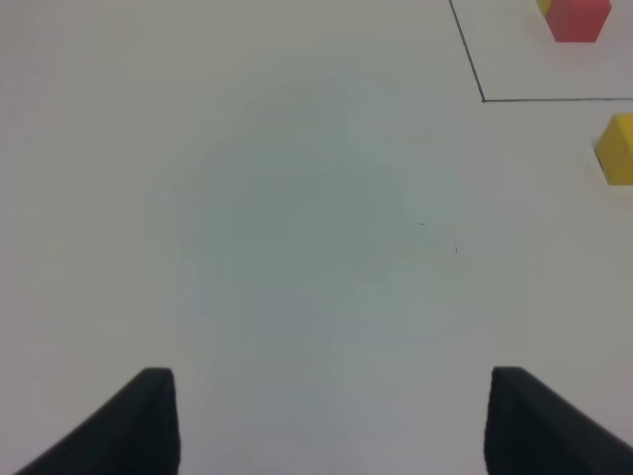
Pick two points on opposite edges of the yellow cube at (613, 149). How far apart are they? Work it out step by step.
True size: about 5.2 cm
Edge pixels: (613, 116), (613, 185)
Size in pixels = 185 - 116 = 69 px
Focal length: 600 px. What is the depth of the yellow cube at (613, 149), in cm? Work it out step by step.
Distance = focal length * true size / size in pixels = 600 * 5.2 / 69 = 45.2 cm
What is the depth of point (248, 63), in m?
0.528
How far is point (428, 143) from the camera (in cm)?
47.9
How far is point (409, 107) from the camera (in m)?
0.503
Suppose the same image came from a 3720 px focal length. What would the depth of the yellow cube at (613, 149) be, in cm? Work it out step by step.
Distance = focal length * true size / size in pixels = 3720 * 5.2 / 69 = 280.3 cm
